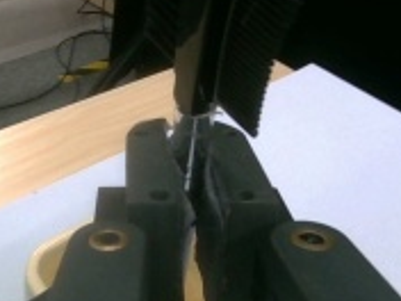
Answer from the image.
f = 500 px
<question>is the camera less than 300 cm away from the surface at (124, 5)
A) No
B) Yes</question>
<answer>B</answer>
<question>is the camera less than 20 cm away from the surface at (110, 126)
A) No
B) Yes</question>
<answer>A</answer>
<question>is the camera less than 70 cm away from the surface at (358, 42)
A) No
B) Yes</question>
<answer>A</answer>
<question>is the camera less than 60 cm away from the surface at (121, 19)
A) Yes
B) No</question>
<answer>B</answer>
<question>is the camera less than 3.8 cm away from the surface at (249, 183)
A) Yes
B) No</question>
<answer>B</answer>
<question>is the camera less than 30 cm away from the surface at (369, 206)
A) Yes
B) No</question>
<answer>B</answer>
